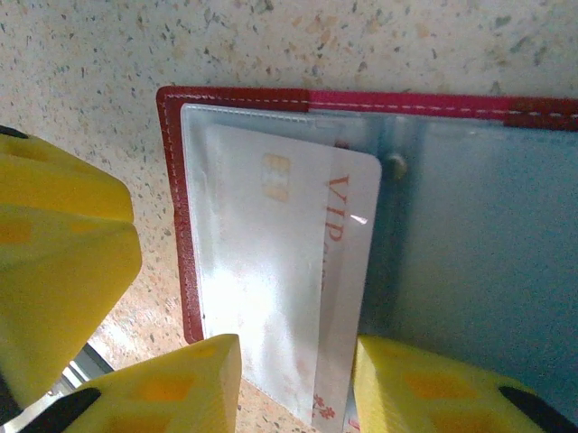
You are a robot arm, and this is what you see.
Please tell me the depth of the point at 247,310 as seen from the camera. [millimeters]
Close to 118 mm.
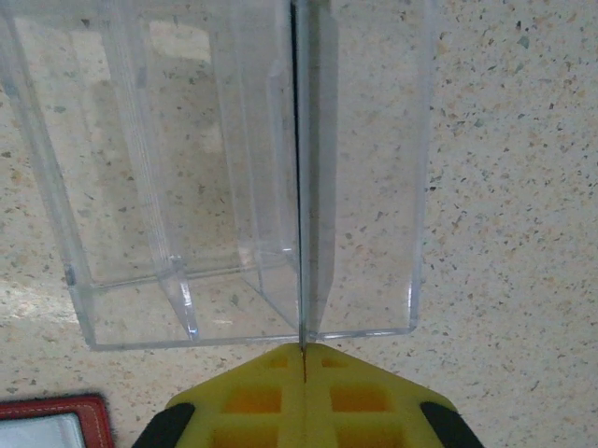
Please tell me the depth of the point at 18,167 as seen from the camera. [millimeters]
Close to 135 mm.
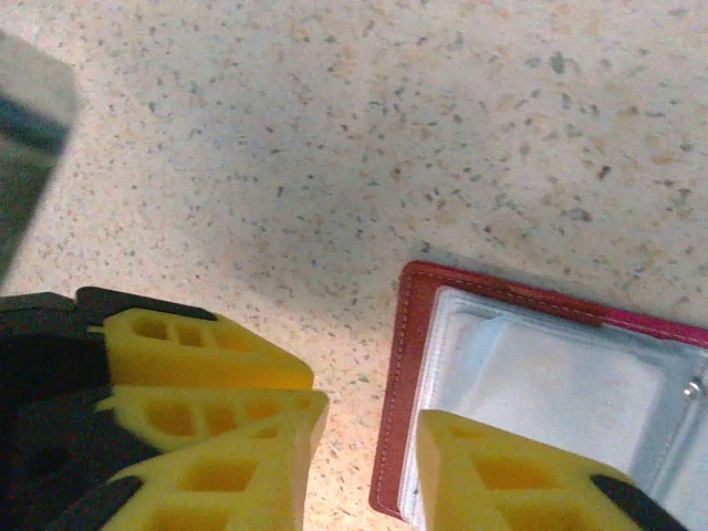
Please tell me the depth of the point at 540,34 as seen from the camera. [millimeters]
Close to 107 mm.
